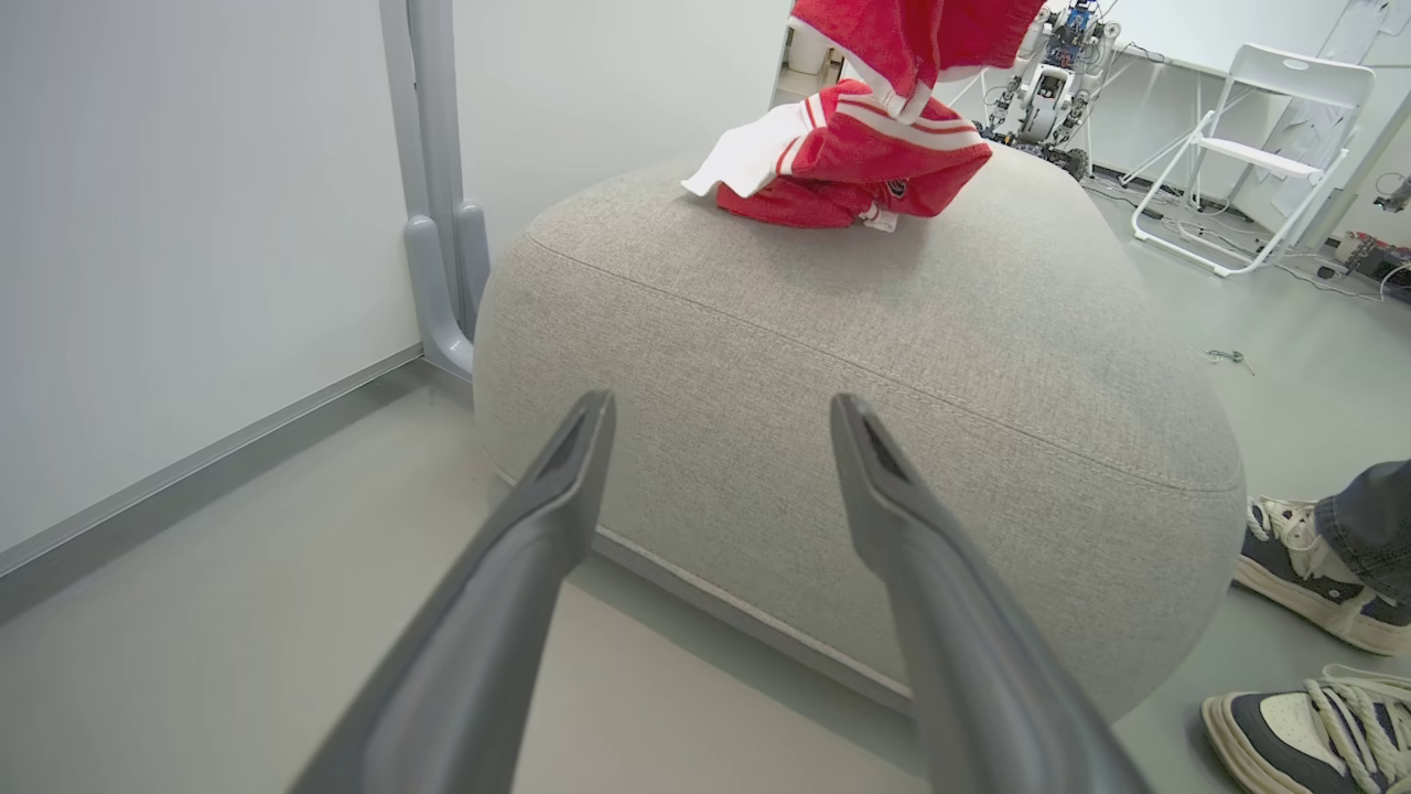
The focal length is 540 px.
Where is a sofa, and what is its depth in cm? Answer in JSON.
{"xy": [882, 353], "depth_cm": 32.0}
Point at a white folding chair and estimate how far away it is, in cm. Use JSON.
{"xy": [1250, 153], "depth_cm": 184.9}
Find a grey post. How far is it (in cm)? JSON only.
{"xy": [435, 199], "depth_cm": 60.6}
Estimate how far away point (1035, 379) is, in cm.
31.0
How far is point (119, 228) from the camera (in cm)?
36.4
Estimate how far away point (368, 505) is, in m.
0.548
